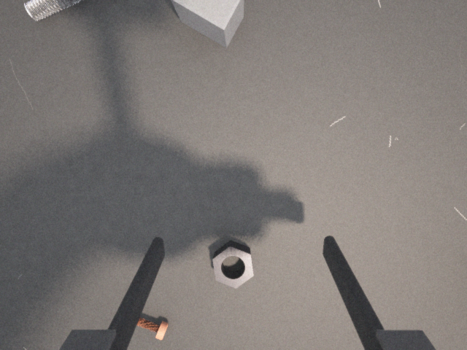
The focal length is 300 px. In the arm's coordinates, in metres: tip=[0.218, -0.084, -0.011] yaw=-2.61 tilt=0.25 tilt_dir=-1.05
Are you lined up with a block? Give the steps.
Block: at (211, 17)
Where the gripper would land: (242, 228)
Offset right in the picture ~ -0.016 m
Offset up in the picture ~ 0.129 m
Picture right, in the arm's axes = (cos(yaw), sin(yaw)) = (cos(-2.61), sin(-2.61)) = (-0.862, -0.507)
Picture up, in the arm's axes = (-sin(yaw), cos(yaw)) = (0.507, -0.862)
Move = offset right * picture right + offset up * picture up = -0.016 * (-0.862, -0.507) + 0.129 * (0.507, -0.862) = (0.079, -0.103) m
Target = tip + move = (0.218, -0.084) + (0.079, -0.103) = (0.297, -0.187) m
Length of the move = sqrt(0.079**2 + (-0.103)**2) = 0.130 m
Lined up (within 0.02 m)? 0.130 >= 0.02, so no
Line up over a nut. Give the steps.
Nut: at (229, 274)
Where the gripper would land: (242, 228)
Offset right in the picture ~ -0.010 m
Offset up in the picture ~ -0.030 m
Picture right, in the arm's axes = (cos(yaw), sin(yaw)) = (cos(-2.61), sin(-2.61)) = (-0.862, -0.507)
Picture up, in the arm's axes = (-sin(yaw), cos(yaw)) = (0.507, -0.862)
Move = offset right * picture right + offset up * picture up = -0.010 * (-0.862, -0.507) + (-0.030) * (0.507, -0.862) = (-0.007, 0.031) m
Target = tip + move = (0.218, -0.084) + (-0.007, 0.031) = (0.211, -0.053) m
Length of the move = sqrt((-0.007)**2 + 0.031**2) = 0.032 m
Lined up already (within 0.02 m)? 0.032 >= 0.02, so no
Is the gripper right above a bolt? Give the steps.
Bolt: at (154, 327)
Where the gripper would land: (242, 228)
Offset right in the picture ~ -0.064 m
Offset up in the picture ~ -0.069 m
Picture right, in the arm's axes = (cos(yaw), sin(yaw)) = (cos(-2.61), sin(-2.61)) = (-0.862, -0.507)
Picture up, in the arm's axes = (-sin(yaw), cos(yaw)) = (0.507, -0.862)
Move = offset right * picture right + offset up * picture up = -0.064 * (-0.862, -0.507) + (-0.069) * (0.507, -0.862) = (0.020, 0.092) m
Target = tip + move = (0.218, -0.084) + (0.020, 0.092) = (0.238, 0.008) m
Length of the move = sqrt(0.020**2 + 0.092**2) = 0.094 m
Lined up (within 0.02 m)? 0.094 >= 0.02, so no
